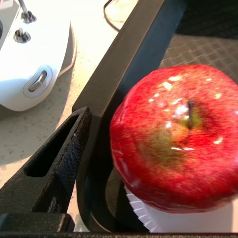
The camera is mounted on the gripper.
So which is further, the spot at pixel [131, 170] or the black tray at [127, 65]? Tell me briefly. The black tray at [127, 65] is further.
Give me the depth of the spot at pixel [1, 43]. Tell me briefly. Depth: 18.3 cm.
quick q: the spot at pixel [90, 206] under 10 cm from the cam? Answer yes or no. no
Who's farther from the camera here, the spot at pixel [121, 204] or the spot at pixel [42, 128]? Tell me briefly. It would be the spot at pixel [42, 128].
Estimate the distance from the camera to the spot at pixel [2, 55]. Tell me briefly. 17.6 cm.
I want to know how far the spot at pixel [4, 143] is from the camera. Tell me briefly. Somewhere near 19.9 cm.
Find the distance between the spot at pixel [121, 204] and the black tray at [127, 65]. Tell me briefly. It comes to 10.7 cm.
